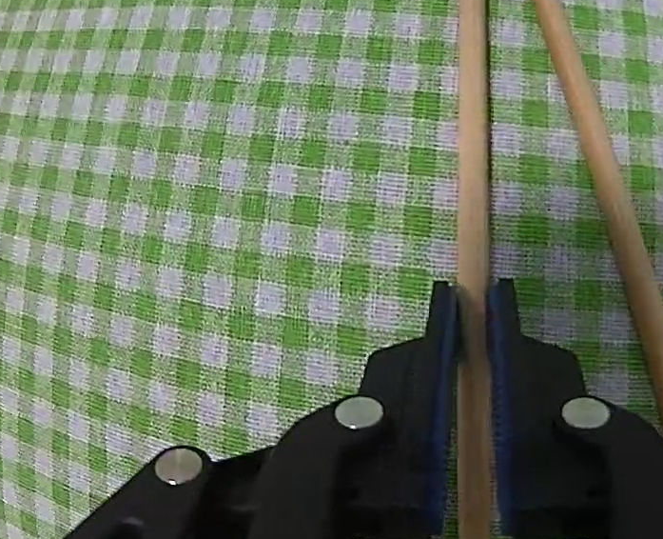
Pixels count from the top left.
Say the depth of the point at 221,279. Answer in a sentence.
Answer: I'd estimate 5.6 inches.
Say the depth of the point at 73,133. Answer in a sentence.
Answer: I'd estimate 6.2 inches.
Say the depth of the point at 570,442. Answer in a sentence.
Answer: I'd estimate 2.9 inches.
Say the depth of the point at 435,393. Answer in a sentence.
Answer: I'd estimate 3.5 inches.
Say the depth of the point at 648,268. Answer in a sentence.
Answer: I'd estimate 4.7 inches.
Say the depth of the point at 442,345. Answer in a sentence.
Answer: I'd estimate 3.9 inches.
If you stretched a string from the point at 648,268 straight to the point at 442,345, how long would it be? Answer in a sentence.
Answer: They're about 2.3 inches apart.
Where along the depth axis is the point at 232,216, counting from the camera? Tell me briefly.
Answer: Looks like 5.7 inches.
